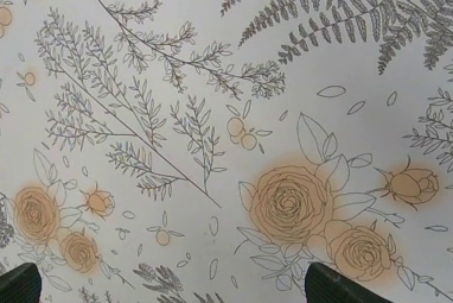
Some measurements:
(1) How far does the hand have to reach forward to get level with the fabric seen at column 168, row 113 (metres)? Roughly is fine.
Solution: 0.12 meters
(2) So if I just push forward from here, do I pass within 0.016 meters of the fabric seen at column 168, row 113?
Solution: Nope
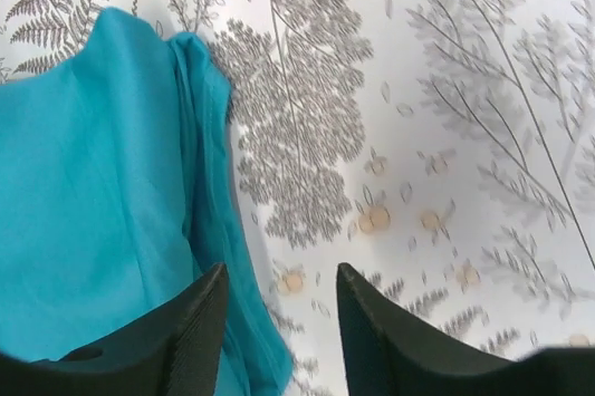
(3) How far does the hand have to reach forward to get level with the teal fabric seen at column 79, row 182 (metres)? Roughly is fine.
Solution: 0.09 meters
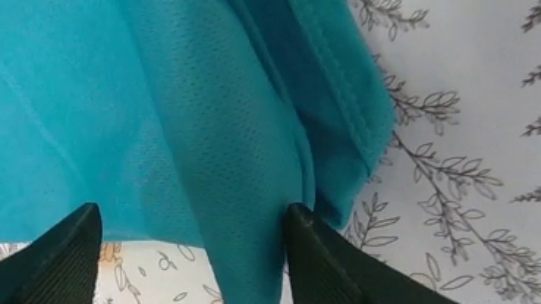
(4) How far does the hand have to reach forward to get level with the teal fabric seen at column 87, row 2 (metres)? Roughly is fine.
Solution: 0.06 meters
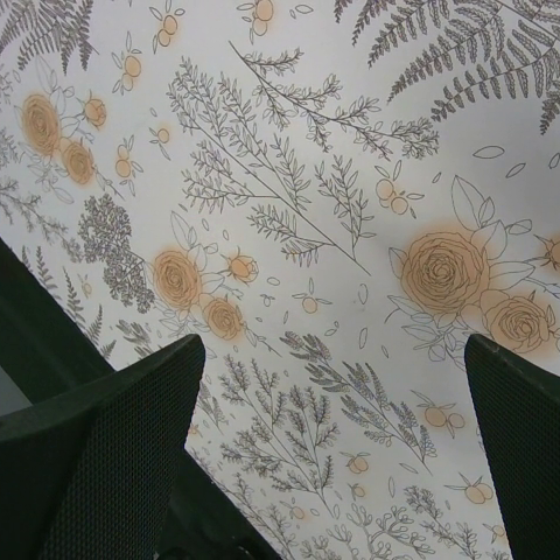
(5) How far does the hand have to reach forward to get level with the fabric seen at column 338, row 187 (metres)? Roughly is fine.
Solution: 0.10 meters
